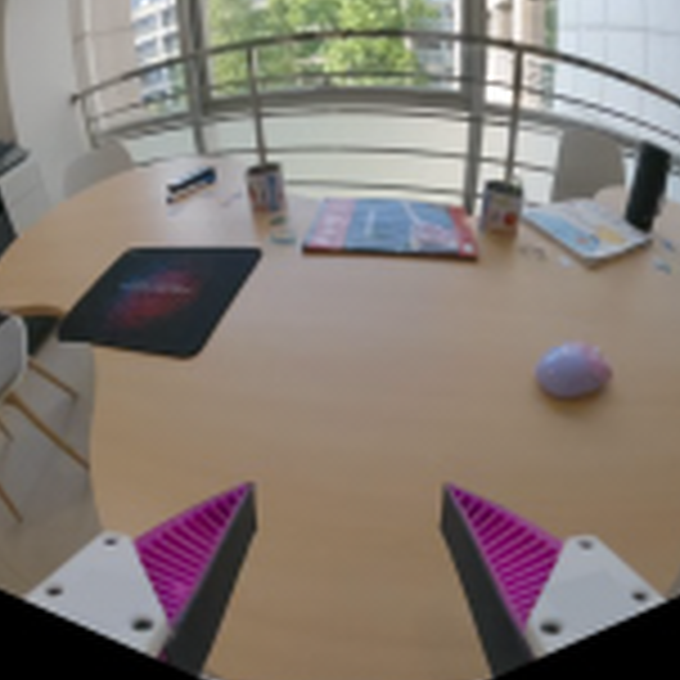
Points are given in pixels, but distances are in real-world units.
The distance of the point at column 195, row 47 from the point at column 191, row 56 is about 0.2 ft.
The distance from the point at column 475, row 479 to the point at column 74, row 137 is 9.6 ft.
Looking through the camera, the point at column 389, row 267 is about 1.9 ft away.
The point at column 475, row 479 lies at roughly 1.1 ft from the camera.
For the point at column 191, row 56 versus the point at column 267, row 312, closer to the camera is the point at column 267, row 312.
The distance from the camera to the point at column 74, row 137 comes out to 6.3 ft.
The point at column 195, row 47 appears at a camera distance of 5.5 ft.
